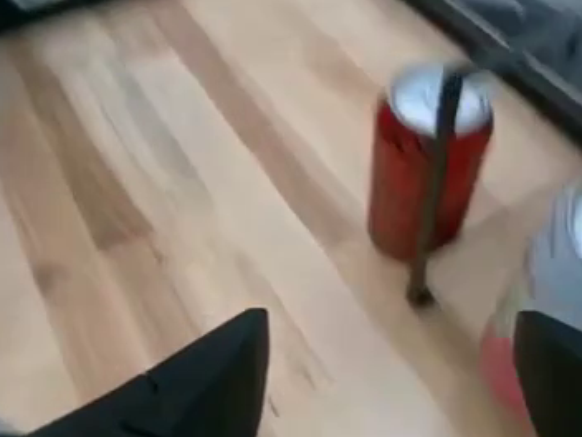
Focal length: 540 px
Query: Is the spot at (x=306, y=378) nearer than 19 cm to the camera or not?
Result: no
Query: Depth of the spot at (x=167, y=201) from the viewer? In centimetres, please.
Result: 41.1 cm
Query: Camera distance of the spot at (x=81, y=95)? In centimetres, please.
Result: 48.9 cm
